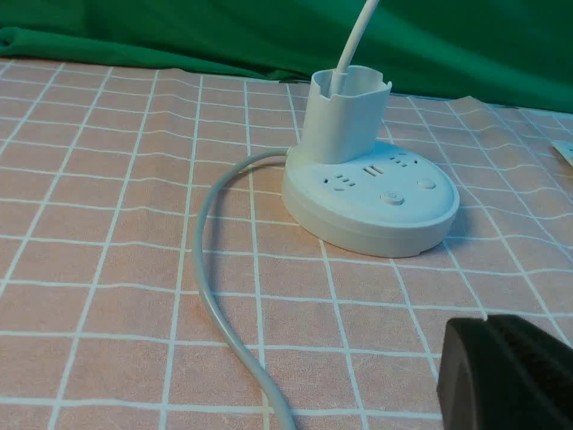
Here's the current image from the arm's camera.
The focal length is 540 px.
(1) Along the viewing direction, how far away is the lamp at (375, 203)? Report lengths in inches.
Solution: 14.9 inches
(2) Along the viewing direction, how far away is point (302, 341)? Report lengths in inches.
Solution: 12.0 inches
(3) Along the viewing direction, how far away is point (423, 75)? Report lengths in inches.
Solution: 25.6 inches
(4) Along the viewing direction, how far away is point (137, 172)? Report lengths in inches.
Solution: 16.7 inches
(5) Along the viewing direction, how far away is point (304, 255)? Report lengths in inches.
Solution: 14.5 inches
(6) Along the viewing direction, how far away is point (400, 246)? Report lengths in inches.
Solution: 14.8 inches
